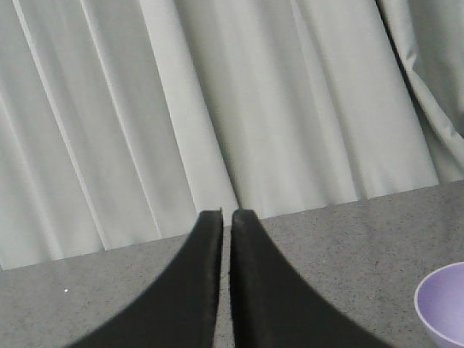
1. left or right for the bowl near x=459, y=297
Right
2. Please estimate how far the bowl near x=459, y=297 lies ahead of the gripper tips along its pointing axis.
Around 262 mm
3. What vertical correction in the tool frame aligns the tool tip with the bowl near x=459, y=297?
259 mm down
